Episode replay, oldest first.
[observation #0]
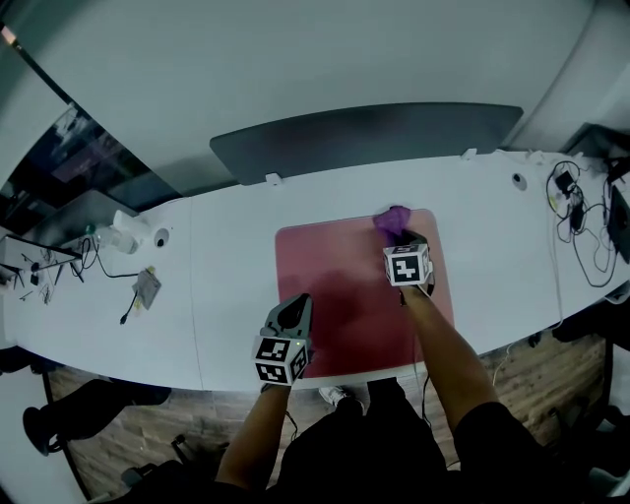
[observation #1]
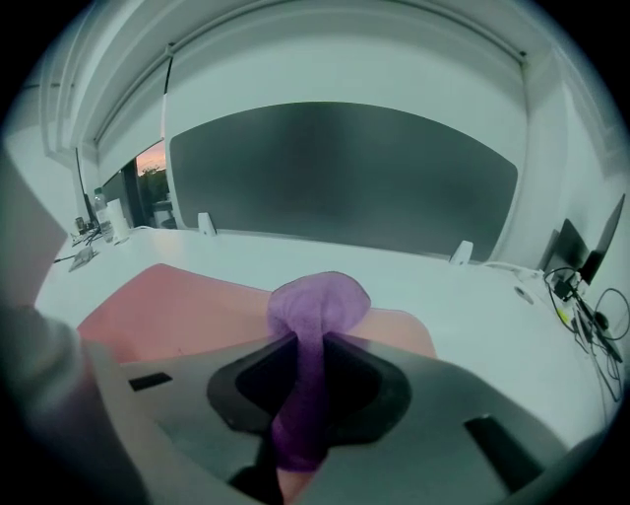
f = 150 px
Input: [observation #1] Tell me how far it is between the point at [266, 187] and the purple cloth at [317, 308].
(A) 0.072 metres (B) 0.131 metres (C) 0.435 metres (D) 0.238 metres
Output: D
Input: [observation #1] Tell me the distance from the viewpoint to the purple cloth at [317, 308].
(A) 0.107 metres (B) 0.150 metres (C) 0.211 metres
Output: A
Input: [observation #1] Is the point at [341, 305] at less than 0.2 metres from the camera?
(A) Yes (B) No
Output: A
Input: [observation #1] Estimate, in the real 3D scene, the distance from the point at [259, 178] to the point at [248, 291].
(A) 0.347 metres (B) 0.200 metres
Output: B
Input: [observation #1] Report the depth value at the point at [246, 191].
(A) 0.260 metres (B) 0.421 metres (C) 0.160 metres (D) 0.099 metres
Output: A
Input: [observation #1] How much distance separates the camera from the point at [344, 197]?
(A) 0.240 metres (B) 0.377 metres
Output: A
